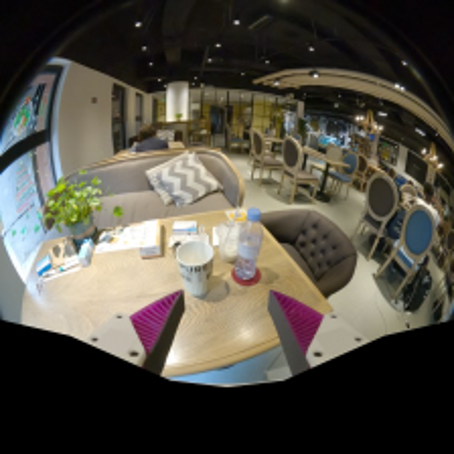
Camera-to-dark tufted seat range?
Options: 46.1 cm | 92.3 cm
92.3 cm
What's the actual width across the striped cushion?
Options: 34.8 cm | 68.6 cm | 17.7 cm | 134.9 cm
34.8 cm
